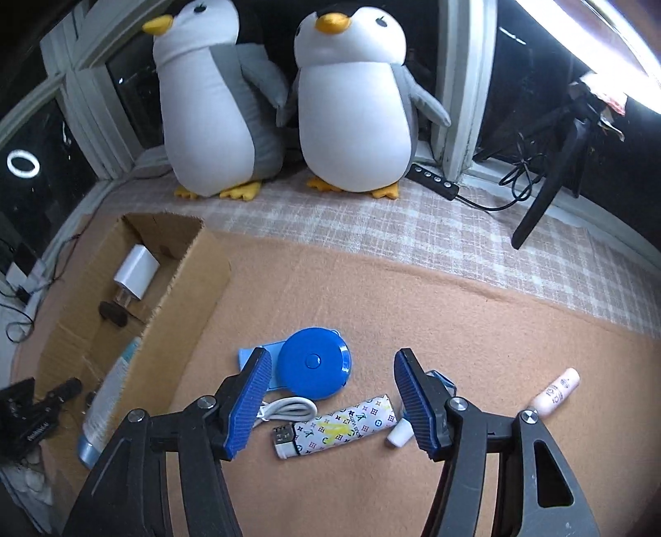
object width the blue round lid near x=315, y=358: 0.049 m
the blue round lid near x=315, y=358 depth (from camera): 0.163 m
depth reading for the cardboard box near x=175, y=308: 0.155 m
